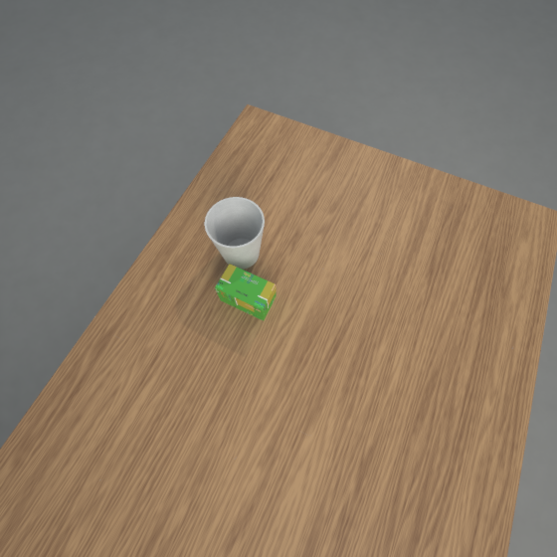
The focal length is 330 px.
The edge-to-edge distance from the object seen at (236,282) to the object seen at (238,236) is 1.0 centimetres.
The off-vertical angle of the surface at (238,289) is 90 degrees.
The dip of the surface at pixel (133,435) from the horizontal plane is 0 degrees.
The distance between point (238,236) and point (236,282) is 12.1 centimetres.
